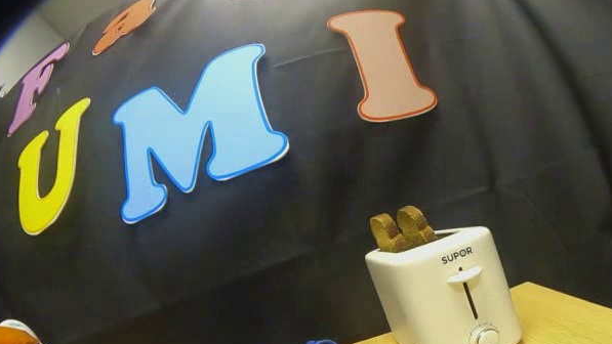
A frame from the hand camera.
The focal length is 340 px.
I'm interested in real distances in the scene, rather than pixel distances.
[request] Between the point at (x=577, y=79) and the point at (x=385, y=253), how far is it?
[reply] 18.7 inches.
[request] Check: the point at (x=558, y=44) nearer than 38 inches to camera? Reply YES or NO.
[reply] YES.
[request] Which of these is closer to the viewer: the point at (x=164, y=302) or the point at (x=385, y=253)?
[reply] The point at (x=385, y=253).
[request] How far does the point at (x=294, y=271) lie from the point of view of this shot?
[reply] 21.5 inches.
